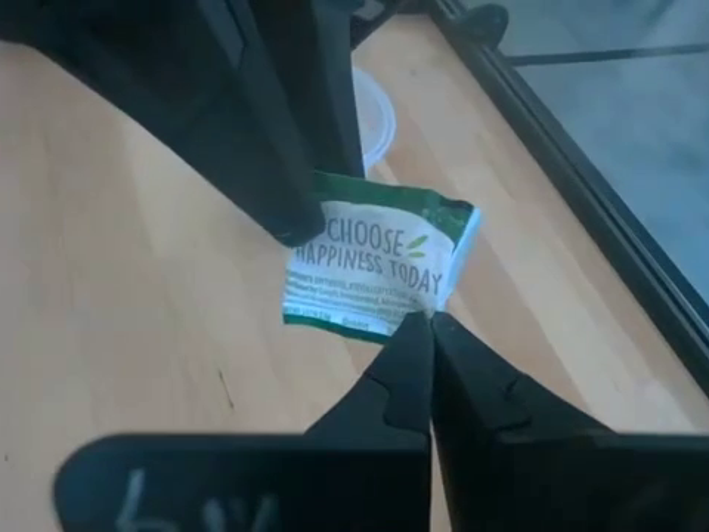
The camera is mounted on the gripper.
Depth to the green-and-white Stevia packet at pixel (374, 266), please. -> Approximately 11.5 cm.
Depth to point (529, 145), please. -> Approximately 43.0 cm.
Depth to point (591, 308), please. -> Approximately 34.9 cm.
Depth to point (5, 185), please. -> Approximately 29.6 cm.
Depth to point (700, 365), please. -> Approximately 33.3 cm.
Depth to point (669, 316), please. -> Approximately 34.8 cm.
